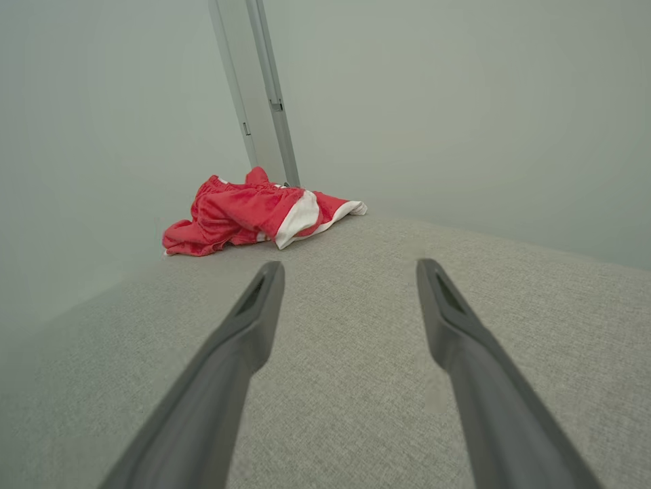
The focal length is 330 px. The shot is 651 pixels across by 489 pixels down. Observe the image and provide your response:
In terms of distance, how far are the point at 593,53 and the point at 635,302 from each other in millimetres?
404

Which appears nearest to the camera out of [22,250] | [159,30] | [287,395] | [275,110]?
[287,395]

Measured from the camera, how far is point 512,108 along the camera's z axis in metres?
0.558

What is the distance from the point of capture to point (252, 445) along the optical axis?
0.206 m

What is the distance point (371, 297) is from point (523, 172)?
0.459 meters

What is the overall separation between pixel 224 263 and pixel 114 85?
1.871 ft

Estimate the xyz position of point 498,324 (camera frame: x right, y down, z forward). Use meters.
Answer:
(0.131, 0.060, 0.248)

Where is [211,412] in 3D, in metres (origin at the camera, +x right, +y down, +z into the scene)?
(-0.021, 0.032, 0.063)

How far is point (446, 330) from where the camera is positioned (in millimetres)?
82

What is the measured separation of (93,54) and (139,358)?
0.690 m

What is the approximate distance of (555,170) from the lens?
0.546 metres

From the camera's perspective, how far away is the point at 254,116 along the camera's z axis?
38.92 inches

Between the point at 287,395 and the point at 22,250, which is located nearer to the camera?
the point at 287,395

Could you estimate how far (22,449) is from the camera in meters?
0.257

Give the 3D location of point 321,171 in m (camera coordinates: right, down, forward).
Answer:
(-0.010, -0.217, 0.994)

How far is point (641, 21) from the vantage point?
0.399m

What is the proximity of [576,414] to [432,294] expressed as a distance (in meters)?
0.162

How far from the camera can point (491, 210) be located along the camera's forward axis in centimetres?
66.0

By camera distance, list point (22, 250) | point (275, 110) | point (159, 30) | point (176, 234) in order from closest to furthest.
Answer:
point (176, 234) < point (22, 250) < point (159, 30) < point (275, 110)

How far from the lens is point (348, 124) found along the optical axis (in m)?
0.844

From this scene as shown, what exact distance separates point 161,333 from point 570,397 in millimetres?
330

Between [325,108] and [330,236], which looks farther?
[325,108]
